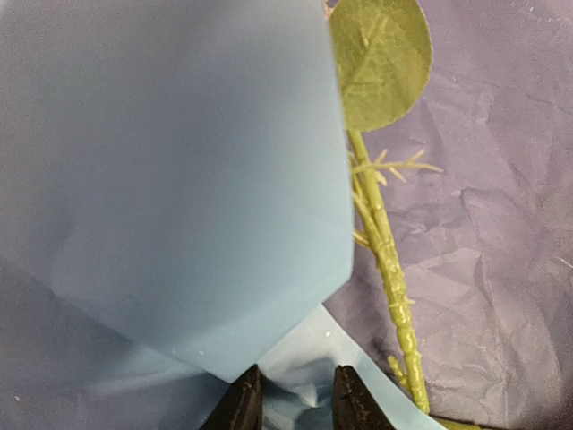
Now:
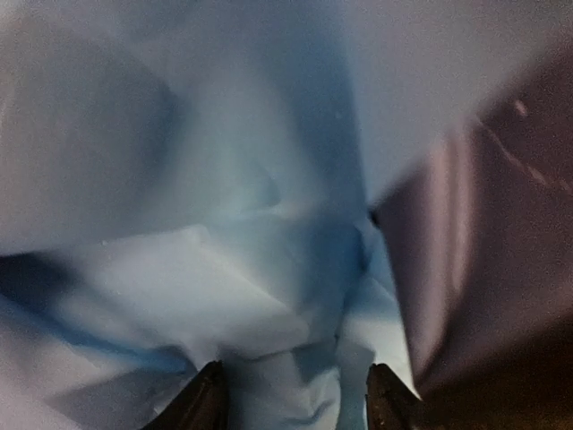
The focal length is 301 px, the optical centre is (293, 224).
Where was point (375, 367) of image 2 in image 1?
on the gripper
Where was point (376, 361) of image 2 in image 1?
on the gripper
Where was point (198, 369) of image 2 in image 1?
on the gripper
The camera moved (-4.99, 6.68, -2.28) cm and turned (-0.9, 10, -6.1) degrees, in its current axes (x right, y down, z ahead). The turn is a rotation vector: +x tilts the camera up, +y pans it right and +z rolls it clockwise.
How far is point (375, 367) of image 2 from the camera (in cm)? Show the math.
Same point in image 1: it moves with the camera, so can't triangulate
Depth ≈ 8.8 cm
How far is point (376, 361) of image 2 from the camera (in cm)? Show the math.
Same point in image 1: it moves with the camera, so can't triangulate
Depth ≈ 10.5 cm
